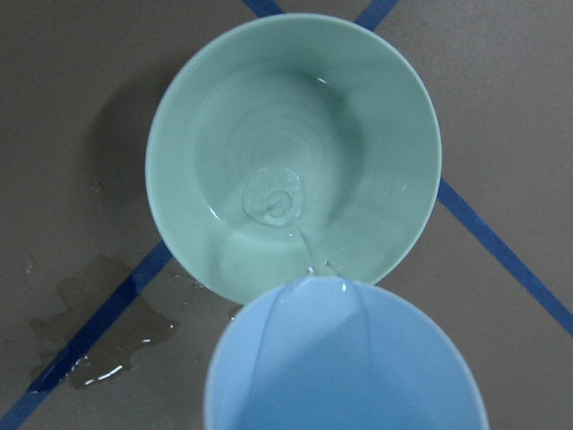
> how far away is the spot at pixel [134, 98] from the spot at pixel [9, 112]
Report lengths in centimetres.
Just about 5.3 centimetres.
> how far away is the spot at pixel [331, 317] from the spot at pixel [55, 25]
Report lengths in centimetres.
Just about 16.6 centimetres.
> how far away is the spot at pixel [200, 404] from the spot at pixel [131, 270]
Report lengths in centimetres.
Just about 8.7 centimetres.
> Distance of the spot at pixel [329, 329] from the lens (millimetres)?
Around 150 millimetres.
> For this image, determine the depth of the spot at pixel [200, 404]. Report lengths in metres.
0.231 metres.
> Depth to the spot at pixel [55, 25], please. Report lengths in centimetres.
About 17.5 centimetres from the camera.
